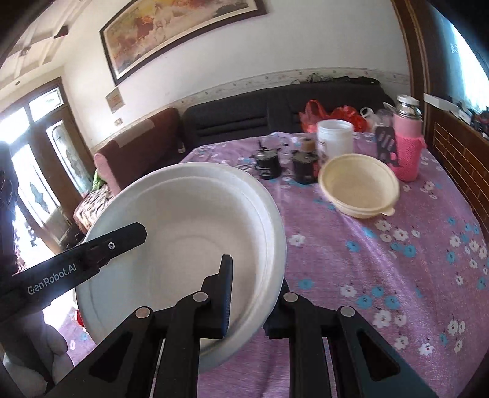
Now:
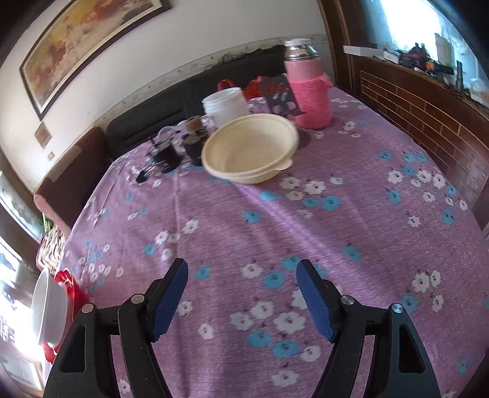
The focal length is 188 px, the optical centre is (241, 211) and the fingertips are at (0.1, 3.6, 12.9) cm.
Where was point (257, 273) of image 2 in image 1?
[352, 294]
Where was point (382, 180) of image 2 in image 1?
[446, 242]
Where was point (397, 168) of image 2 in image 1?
[458, 234]
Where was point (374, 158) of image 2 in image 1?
[443, 221]
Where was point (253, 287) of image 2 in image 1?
[348, 304]
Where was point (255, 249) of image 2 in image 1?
[353, 274]
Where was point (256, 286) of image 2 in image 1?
[350, 304]
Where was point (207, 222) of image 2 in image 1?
[313, 240]
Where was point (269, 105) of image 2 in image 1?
[378, 151]
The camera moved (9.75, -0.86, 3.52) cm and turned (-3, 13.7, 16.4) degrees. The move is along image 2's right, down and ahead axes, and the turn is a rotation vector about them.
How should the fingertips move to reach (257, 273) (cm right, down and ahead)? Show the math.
In image 1: (352, 294)
Lens distortion: too large to triangulate
Depth ≈ 19.2 cm
Right of the camera ≈ 1.7 cm
Down from the camera ≈ 6.5 cm
From the fingertips = (right, down, depth) − fingertips = (1.7, 6.5, 19.2) − (0.1, 3.6, 12.9) = (1.6, 2.9, 6.3) cm
If I closed now, would that point be between the fingertips? no
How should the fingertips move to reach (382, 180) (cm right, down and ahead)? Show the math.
In image 1: (446, 242)
Lens distortion: too large to triangulate
Depth ≈ 20.8 cm
Right of the camera ≈ 20.0 cm
Down from the camera ≈ -4.4 cm
From the fingertips = (right, down, depth) − fingertips = (20.0, -4.4, 20.8) − (0.1, 3.6, 12.9) = (19.9, -8.0, 7.9) cm
If I closed now, would that point be between the fingertips? no
